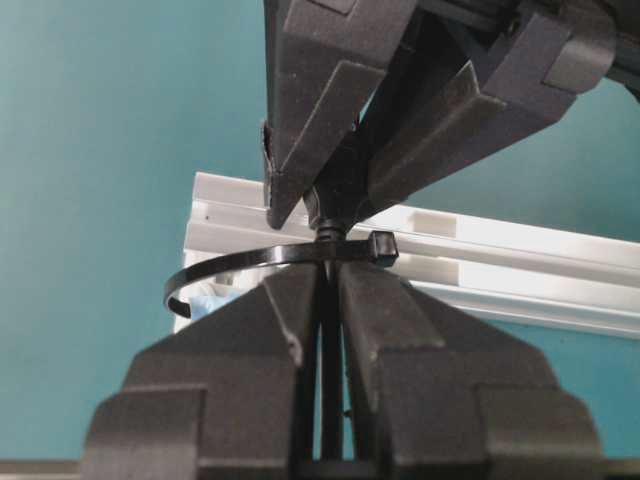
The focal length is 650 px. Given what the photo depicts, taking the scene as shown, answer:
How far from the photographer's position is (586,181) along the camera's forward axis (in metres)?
0.263

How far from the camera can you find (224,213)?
0.205 metres

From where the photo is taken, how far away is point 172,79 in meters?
0.249

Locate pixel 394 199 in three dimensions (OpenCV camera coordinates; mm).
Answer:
(17, -11, 144)

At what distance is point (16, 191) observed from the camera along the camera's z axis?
0.739 ft

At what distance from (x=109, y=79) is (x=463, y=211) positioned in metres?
0.143

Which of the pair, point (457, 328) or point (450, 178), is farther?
point (450, 178)

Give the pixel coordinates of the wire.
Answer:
[330,391]

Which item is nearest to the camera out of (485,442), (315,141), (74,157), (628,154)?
(485,442)

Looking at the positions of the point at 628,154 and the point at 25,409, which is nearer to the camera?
the point at 25,409

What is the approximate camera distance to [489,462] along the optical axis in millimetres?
65

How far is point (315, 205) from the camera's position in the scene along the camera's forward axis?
142 millimetres

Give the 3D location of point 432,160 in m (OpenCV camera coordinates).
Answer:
(0.023, -0.017, 0.126)

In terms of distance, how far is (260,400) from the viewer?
7.2 cm

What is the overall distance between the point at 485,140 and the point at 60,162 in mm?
167

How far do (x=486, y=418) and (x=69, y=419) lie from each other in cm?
17.0

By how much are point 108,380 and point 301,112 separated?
0.447 feet

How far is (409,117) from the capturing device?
0.426 feet
